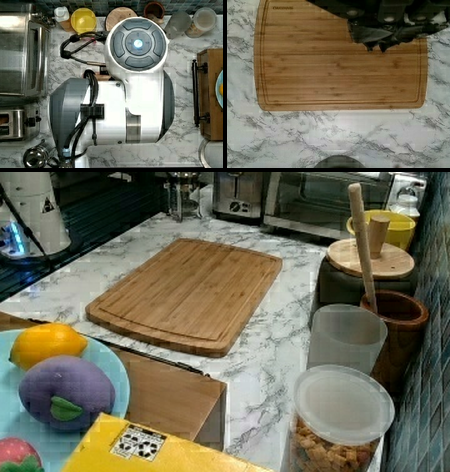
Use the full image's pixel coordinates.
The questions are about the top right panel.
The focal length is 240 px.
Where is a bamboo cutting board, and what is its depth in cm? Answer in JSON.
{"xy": [341, 73], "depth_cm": 58.2}
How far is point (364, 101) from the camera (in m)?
0.58
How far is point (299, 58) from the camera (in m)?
0.58
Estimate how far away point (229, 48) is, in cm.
60.5
